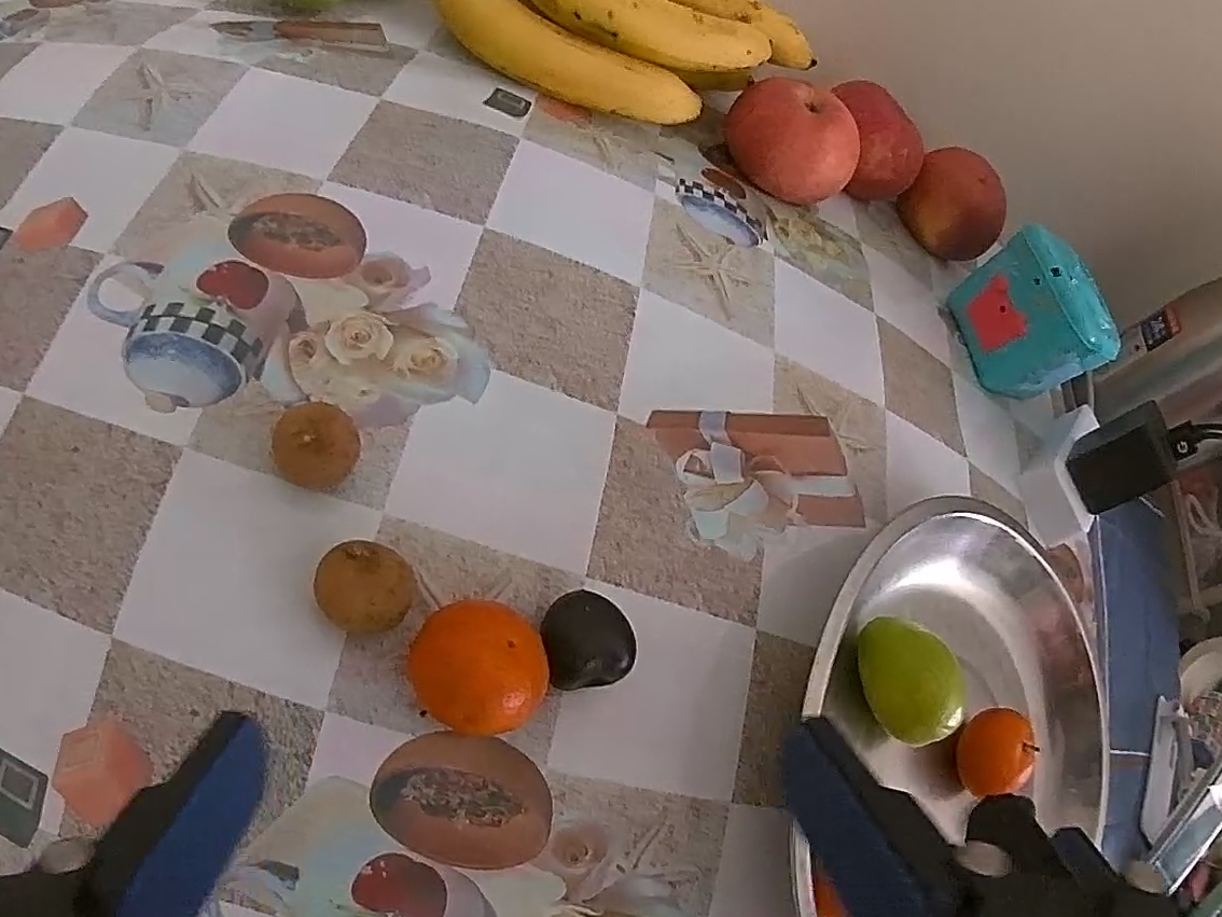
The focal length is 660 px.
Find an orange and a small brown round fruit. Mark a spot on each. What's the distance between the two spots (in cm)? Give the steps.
Orange: at (480, 662), depth: about 16.3 cm
Small brown round fruit: at (365, 588), depth: about 16.7 cm
Offset across the image: about 3.5 cm
Depth offset = 16.7 - 16.3 = 0.4 cm
Straight-line distance = sqrt(offset across the image^2 + depth offset^2) = sqrt(3.5^2 + 0.4^2) = 3.5 cm
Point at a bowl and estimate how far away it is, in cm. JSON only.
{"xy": [958, 569], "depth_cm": 25.2}
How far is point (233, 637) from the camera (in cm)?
17.3
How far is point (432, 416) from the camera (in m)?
0.21
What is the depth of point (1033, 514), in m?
0.30
